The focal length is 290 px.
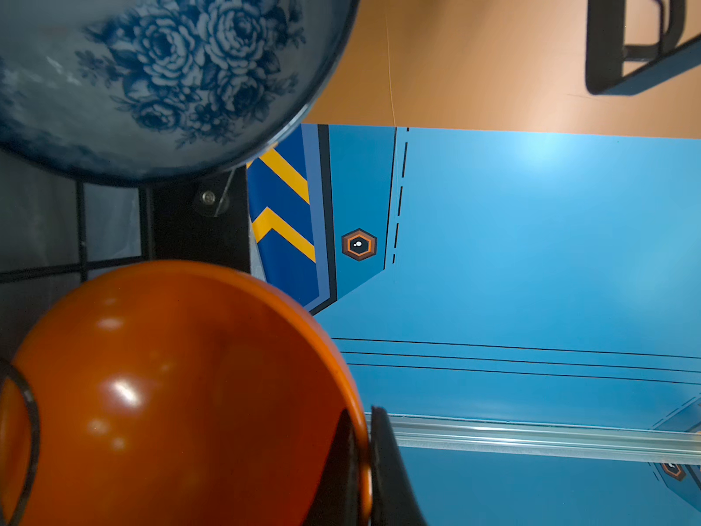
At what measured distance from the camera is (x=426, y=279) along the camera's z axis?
15.58 inches

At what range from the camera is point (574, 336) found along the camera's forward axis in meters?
0.448

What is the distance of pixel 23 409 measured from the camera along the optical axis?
0.091 m

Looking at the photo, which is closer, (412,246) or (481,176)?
(481,176)

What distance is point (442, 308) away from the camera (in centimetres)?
43.1

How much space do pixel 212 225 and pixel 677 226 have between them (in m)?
0.467

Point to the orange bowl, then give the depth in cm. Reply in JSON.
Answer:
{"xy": [158, 400], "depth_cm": 11.7}

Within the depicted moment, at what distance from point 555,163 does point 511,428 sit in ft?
1.871

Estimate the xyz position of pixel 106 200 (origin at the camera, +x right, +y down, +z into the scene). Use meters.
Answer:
(-0.111, -0.027, 0.140)

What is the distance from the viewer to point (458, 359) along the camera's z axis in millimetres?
507

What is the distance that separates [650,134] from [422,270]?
253mm

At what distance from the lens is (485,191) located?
1.006ft

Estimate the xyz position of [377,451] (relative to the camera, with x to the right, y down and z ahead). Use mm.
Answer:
(7, 44, 74)

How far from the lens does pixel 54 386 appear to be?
96mm

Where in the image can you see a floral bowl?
[158, 77]

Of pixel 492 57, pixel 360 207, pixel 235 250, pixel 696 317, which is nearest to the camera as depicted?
pixel 235 250

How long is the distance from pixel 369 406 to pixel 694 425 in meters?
0.679

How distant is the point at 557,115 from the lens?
9.93 inches

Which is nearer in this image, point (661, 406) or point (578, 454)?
point (661, 406)
